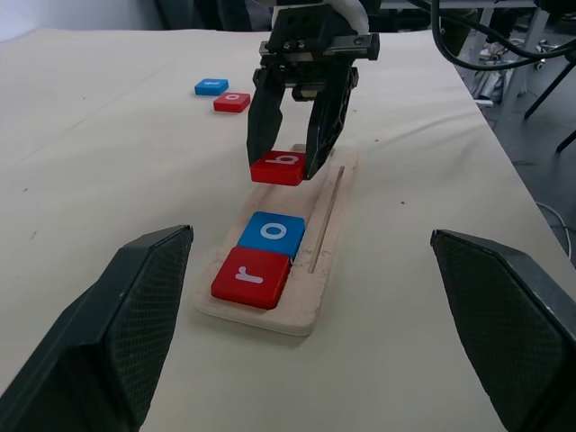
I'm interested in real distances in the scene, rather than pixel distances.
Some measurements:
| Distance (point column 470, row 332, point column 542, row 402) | 22 millimetres |
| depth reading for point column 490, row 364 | 75 millimetres |
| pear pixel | no pear in this image |
